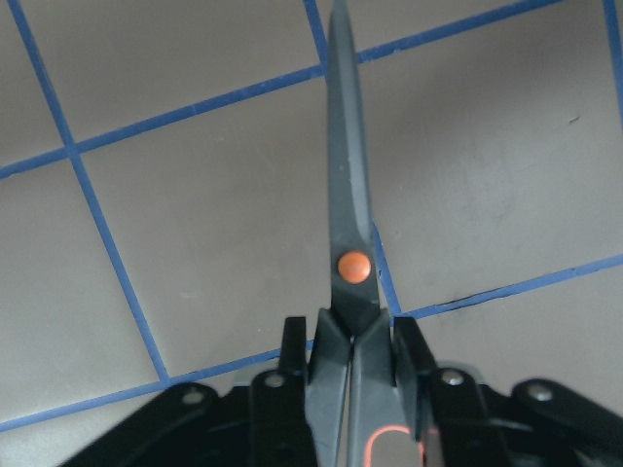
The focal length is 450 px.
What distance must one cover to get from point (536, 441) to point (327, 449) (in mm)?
63

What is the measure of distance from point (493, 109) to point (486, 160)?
4.5 cm

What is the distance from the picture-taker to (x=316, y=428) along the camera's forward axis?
0.448 ft

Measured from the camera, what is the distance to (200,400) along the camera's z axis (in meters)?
0.098

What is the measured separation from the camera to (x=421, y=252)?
0.416 m

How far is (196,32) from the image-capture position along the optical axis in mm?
394

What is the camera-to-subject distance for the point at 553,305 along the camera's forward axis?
1.384 feet

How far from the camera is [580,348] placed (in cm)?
42.7

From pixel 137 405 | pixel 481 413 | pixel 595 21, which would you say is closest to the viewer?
pixel 481 413

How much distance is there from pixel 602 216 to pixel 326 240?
0.254 metres

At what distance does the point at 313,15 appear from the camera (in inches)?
15.31

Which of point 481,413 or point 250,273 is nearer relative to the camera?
point 481,413

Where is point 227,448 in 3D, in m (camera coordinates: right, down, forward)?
(-0.020, 0.048, 0.100)

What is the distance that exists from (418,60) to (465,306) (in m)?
0.228

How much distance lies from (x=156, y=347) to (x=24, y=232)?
6.41 inches

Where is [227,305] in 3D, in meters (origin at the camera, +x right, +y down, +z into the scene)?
(-0.083, 0.068, 0.424)

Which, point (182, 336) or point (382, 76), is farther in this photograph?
point (182, 336)

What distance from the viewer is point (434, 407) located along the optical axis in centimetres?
9.5

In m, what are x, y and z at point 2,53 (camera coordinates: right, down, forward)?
(-0.279, -0.160, 0.398)

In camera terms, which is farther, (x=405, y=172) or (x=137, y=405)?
(x=137, y=405)

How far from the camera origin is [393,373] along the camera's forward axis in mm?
138

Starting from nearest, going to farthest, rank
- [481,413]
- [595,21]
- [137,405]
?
[481,413], [595,21], [137,405]

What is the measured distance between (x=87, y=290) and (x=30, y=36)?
0.766ft
